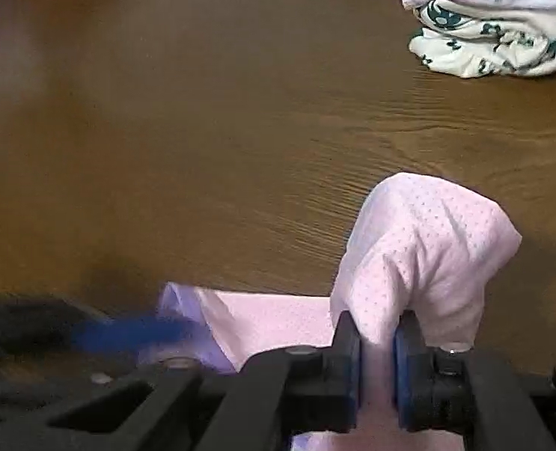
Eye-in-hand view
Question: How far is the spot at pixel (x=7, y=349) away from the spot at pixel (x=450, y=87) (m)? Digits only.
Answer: 0.327

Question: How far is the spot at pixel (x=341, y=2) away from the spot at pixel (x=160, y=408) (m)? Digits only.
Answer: 0.469

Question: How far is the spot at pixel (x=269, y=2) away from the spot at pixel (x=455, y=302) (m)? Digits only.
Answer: 0.438

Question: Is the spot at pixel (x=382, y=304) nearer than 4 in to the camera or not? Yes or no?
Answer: no

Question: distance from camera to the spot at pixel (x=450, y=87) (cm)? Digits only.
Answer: 37.7

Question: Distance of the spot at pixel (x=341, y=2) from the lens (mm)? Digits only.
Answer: 481

